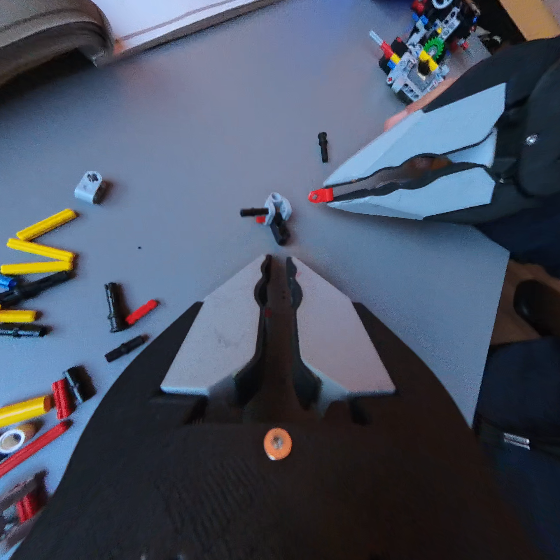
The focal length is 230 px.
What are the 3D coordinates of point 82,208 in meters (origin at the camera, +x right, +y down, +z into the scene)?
(-0.101, -0.037, 0.120)

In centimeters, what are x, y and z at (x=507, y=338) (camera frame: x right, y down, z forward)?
(33.1, 8.5, 34.1)

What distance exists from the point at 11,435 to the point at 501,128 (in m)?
0.289

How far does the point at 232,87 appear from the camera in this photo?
0.575 feet

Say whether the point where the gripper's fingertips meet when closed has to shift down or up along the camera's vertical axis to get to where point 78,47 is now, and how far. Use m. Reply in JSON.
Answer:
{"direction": "up", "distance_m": 0.119}

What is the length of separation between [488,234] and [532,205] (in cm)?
14.3

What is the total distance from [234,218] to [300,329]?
3.83 inches

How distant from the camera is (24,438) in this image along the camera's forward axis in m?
0.090

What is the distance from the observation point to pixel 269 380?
139 mm

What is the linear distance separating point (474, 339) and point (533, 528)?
130mm

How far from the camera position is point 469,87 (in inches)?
4.92

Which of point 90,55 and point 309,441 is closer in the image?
point 309,441

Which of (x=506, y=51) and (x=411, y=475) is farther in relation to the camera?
(x=506, y=51)

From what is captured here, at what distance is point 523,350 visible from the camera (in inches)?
9.85

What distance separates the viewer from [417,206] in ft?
0.504

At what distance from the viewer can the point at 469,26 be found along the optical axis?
284 millimetres

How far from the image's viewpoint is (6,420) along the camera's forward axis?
8.9cm

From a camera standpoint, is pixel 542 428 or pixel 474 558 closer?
pixel 474 558

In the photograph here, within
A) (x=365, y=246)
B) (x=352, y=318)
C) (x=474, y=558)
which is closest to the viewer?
(x=474, y=558)

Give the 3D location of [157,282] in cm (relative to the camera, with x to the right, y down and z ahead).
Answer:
(-6.6, 0.1, 12.7)

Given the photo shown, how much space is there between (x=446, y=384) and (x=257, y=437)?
0.681 feet

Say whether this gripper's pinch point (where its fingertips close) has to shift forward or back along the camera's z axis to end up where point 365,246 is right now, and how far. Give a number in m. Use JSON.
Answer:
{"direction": "forward", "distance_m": 0.041}

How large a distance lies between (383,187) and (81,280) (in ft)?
0.599

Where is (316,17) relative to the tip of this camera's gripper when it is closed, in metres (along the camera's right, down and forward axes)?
(0.036, -0.249, 0.083)

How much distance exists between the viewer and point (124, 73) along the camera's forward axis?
0.475 ft

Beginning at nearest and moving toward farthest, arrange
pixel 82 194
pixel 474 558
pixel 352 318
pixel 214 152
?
pixel 474 558
pixel 352 318
pixel 82 194
pixel 214 152

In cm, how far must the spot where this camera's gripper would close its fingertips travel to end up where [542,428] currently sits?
26.4
